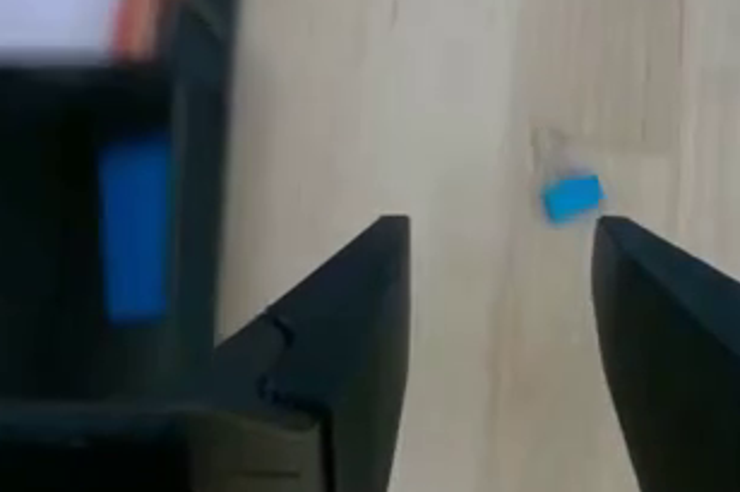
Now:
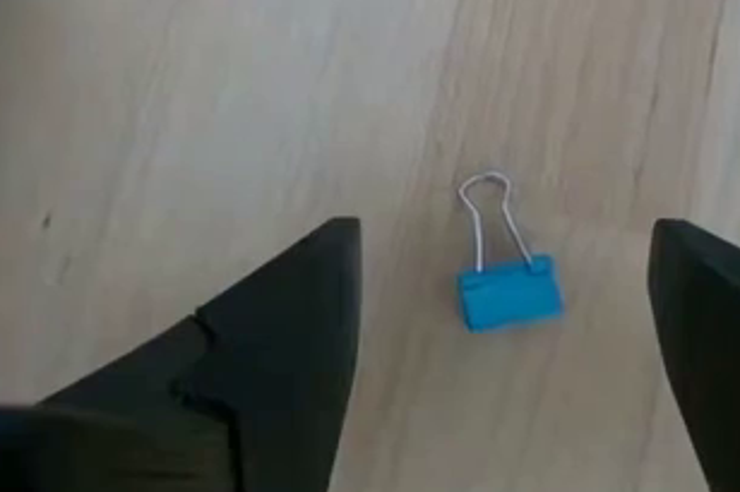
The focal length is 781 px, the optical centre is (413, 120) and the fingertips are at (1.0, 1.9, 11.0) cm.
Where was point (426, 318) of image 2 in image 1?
[526, 221]
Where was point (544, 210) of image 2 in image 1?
[589, 148]
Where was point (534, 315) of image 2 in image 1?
[590, 209]
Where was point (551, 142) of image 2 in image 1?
[587, 108]
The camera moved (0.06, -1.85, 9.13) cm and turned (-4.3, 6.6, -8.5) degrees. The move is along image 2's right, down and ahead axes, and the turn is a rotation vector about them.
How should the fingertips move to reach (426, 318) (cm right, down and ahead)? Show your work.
In image 1: (526, 221)
Lens distortion: small
With the camera's turn undone = (526, 221) rotated by (4.3, -6.6, 8.5) degrees = (424, 170)
Parallax in y = 170 - 318 = -148 px
Pixels from centre = 170 - 120 = 50 px
Depth = (focal length * move down - pixels from centre * move ahead) / parallax = (781 * (-1.85) - 50 * 9.13) / (-148) = (-1444.85 - 456.5) / (-148) = -1901.35 / (-148) = 12.8 cm
Right of the camera = (x - centre x) * depth / focal length = (426 - 413) * 12.8 / 781 = 0.2 cm
Down from the camera = (y - centre y) * depth / focal length = (318 - 120) * 12.8 / 781 = 3.2 cm
Offset = (right, down, depth) - fingertips = (0.2, 3.2, 12.8) - (1.0, 1.9, 11.0) = (-0.8, 1.3, 1.8) cm
Between the fingers? no
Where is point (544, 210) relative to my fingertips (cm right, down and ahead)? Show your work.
In image 1: (589, 148)
Lens distortion: small
With the camera's turn undone = (589, 148) rotated by (4.3, -6.6, 8.5) degrees = (495, 108)
Parallax in y = 108 - 210 = -102 px
Pixels from centre = 108 - 120 = -12 px
Depth = (focal length * move down - pixels from centre * move ahead) / parallax = (781 * (-1.85) - (-12) * 9.13) / (-102) = (-1444.85 - (-109.56)) / (-102) = -1335.29 / (-102) = 13.1 cm
Right of the camera = (x - centre x) * depth / focal length = (544 - 413) * 13.1 / 781 = 2.2 cm
Down from the camera = (y - centre y) * depth / focal length = (210 - 120) * 13.1 / 781 = 1.5 cm
Offset = (right, down, depth) - fingertips = (2.2, 1.5, 13.1) - (1.0, 1.9, 11.0) = (1.2, -0.4, 2.1) cm
Between the fingers? no
